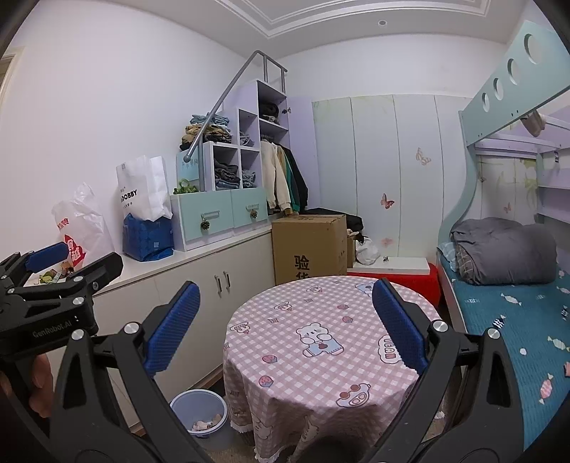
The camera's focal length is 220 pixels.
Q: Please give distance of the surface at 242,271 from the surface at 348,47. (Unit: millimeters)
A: 2267 millimeters
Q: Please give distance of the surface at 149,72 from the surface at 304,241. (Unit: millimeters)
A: 1604 millimeters
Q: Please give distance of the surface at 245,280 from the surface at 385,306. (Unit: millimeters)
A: 1276 millimeters
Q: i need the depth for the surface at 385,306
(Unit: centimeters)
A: 9 centimeters
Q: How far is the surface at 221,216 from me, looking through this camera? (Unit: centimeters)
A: 124 centimeters
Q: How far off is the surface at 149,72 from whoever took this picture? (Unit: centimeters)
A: 103 centimeters
